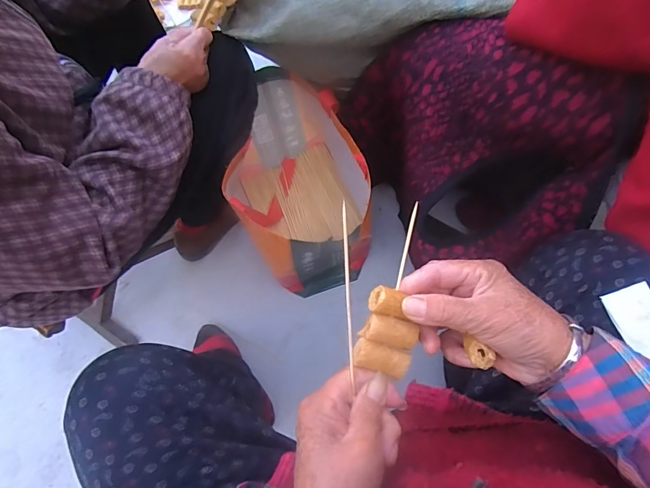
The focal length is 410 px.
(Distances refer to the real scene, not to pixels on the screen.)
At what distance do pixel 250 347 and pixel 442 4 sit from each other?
2.265ft

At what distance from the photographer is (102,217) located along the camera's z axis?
414mm

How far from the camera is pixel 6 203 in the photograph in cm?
32.9

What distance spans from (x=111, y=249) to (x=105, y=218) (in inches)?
1.31

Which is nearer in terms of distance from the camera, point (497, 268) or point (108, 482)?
point (497, 268)

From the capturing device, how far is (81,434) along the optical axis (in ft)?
1.138

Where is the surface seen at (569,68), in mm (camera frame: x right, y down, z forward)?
(259, -186, 432)

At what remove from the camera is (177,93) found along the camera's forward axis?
46.6 cm

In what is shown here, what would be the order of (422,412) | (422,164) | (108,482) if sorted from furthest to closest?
1. (422,164)
2. (422,412)
3. (108,482)

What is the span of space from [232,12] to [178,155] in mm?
222

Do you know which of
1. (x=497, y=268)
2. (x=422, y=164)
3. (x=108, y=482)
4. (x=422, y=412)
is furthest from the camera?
(x=422, y=164)

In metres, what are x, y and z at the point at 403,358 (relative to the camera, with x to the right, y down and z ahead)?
(0.058, 0.083, 0.298)

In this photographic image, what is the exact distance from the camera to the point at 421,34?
48.7 centimetres

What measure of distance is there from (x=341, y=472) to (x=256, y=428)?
179mm

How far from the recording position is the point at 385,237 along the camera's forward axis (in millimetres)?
884

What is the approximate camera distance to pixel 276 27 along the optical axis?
50.5 cm

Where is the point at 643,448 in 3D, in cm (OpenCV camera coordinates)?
(19.4, 12.5, 24.9)

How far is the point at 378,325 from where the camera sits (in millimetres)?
296

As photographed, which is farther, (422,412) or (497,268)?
(422,412)

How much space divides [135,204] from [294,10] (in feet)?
0.964

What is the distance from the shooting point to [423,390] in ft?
1.368

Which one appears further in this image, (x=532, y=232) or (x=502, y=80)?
(x=532, y=232)

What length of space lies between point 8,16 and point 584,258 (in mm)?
591
